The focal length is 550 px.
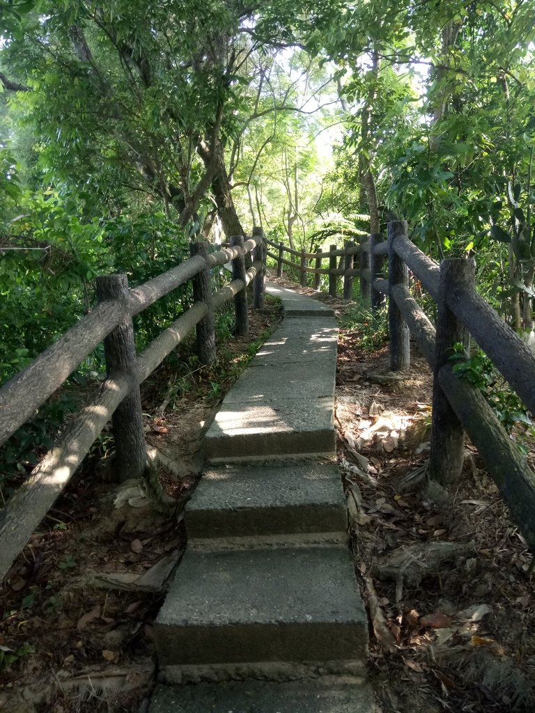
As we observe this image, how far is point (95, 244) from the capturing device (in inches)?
151

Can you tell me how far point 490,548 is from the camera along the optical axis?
2439mm

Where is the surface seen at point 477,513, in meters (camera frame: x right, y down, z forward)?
(1.02, 0.77, 2.66)

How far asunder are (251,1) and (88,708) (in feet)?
26.0

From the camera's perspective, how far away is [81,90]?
20.7 feet

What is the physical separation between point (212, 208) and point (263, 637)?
8.34 m

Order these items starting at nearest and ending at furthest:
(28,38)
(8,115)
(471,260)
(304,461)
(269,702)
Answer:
(269,702), (471,260), (304,461), (28,38), (8,115)

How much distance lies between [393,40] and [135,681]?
527 centimetres

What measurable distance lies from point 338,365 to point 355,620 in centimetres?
311

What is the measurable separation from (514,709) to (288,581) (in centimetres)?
93

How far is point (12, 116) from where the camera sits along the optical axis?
12.8m

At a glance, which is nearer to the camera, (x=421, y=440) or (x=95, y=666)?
(x=95, y=666)

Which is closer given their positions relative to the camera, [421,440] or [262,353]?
[421,440]

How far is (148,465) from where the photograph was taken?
3172mm

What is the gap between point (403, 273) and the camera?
4438 millimetres

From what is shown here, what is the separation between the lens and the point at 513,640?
1988 millimetres

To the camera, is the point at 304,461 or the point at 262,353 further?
the point at 262,353

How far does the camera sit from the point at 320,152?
20625 mm

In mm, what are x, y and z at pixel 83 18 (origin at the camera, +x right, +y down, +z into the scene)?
(-2038, -3741, 6043)

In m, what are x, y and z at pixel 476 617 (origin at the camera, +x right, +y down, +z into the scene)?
(0.82, 1.03, 2.15)

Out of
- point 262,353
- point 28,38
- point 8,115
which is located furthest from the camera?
point 8,115

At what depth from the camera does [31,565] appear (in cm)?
269

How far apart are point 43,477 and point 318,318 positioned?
502cm
